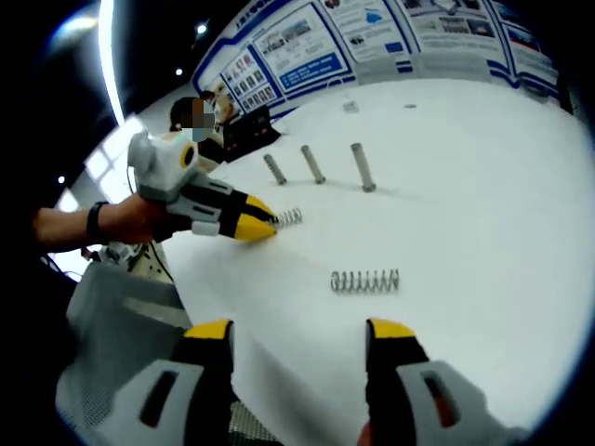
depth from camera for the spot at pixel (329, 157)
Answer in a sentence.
Looking through the camera, the spot at pixel (329, 157) is about 316 millimeters away.
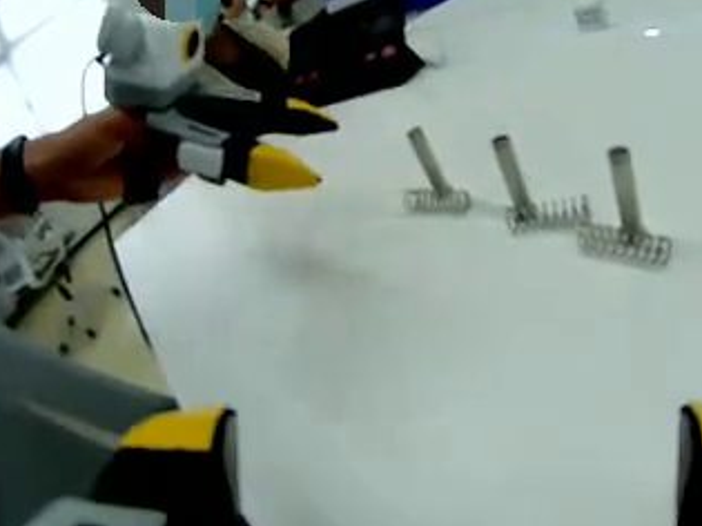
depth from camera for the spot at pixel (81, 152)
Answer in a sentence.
Looking through the camera, the spot at pixel (81, 152) is about 299 millimeters away.
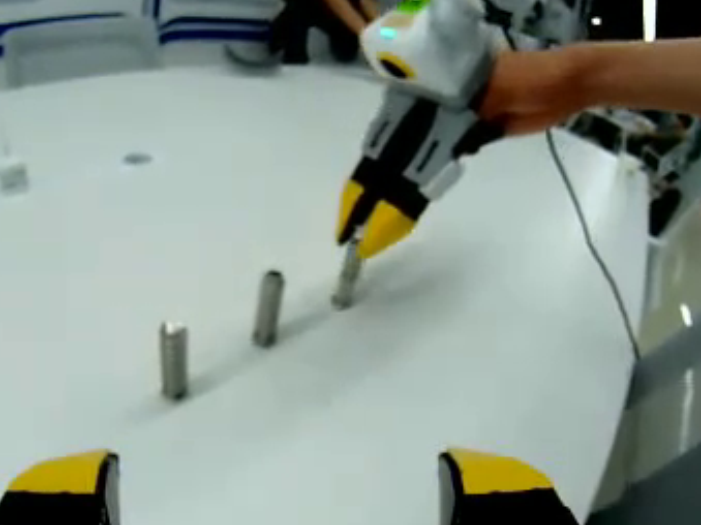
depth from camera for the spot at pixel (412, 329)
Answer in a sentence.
Looking through the camera, the spot at pixel (412, 329) is about 348 millimeters away.
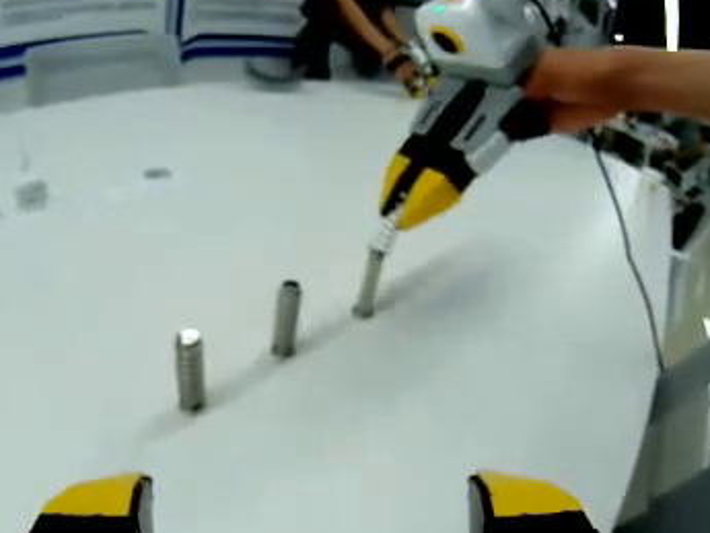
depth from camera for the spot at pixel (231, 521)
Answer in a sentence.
Looking through the camera, the spot at pixel (231, 521) is about 184 millimeters away.
